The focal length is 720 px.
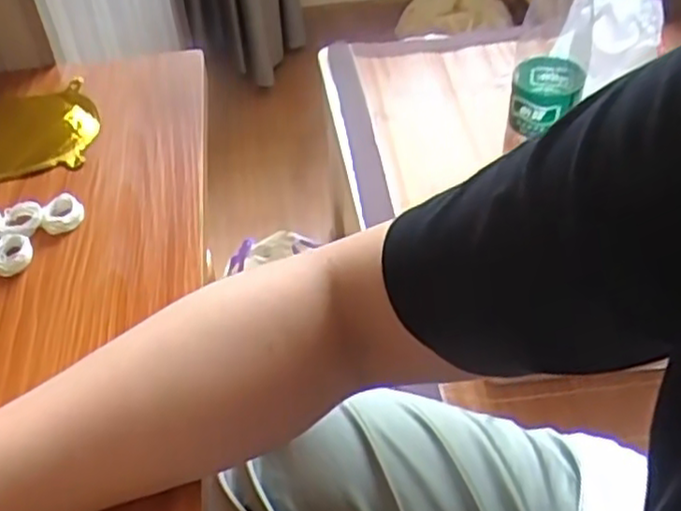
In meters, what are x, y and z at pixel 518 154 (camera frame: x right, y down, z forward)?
(0.080, -0.046, 0.338)

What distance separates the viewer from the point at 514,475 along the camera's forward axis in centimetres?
52.6

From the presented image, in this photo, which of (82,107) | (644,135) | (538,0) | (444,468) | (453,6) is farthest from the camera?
(453,6)

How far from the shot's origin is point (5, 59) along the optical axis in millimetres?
649

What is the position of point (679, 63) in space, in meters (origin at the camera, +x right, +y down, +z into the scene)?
(0.125, -0.071, 0.280)

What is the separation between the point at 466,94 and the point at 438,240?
34.04 inches

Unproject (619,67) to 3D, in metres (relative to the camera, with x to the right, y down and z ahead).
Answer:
(0.354, -0.239, 0.958)

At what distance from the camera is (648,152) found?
0.283 metres

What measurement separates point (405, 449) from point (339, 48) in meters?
0.808

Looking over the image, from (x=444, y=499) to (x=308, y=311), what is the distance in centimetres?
21.7

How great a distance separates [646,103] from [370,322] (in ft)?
0.543

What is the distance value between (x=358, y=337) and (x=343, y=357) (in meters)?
0.013

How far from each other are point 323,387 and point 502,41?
101.5 centimetres

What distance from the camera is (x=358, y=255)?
0.388 metres

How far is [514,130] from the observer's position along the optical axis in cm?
94.6

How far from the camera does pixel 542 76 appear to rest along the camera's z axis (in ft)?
3.117

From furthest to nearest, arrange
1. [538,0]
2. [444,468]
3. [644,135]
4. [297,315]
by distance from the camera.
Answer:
[538,0]
[444,468]
[297,315]
[644,135]

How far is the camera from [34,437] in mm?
302

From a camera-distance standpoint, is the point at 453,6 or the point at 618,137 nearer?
the point at 618,137

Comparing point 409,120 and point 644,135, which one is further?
point 409,120

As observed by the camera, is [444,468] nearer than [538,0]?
Yes

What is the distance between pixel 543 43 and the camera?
96.5cm

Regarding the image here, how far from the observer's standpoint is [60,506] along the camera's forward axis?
0.314m
